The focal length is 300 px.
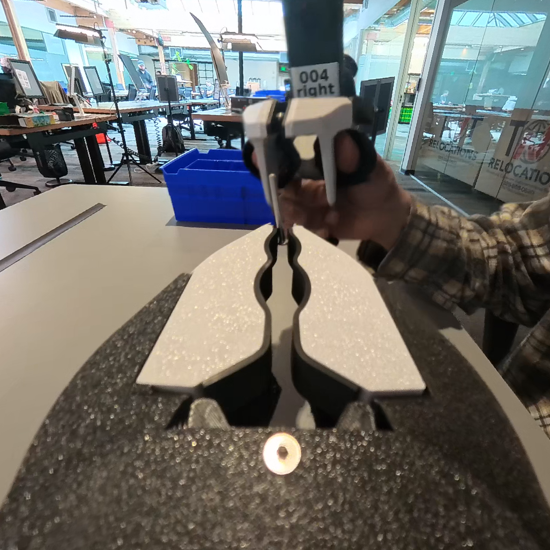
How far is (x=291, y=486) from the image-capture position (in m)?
0.05

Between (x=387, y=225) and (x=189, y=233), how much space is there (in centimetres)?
36.1

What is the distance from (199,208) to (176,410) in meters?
0.52

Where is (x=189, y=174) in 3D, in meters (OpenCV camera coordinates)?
(-0.146, -0.178, 0.499)

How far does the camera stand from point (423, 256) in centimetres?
29.1

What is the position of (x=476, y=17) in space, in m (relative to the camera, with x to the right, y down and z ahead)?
(1.913, -2.462, 2.510)

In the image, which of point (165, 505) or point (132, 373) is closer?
point (165, 505)

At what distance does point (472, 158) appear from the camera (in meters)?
2.73

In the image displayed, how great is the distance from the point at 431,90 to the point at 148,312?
4.38 metres

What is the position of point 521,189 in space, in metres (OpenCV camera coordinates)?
(1.963, -0.698, 2.218)

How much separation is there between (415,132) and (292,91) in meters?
4.18

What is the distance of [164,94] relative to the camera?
3.52 m

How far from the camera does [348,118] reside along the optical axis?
5.98 inches

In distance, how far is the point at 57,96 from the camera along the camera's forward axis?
9.920 feet

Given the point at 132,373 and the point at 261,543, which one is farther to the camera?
the point at 132,373

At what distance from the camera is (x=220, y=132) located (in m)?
1.88

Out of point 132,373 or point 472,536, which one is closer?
point 472,536

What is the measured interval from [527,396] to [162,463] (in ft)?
1.40

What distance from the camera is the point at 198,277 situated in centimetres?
9.5

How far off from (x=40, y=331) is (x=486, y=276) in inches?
18.80

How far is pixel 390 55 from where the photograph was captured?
459.6cm
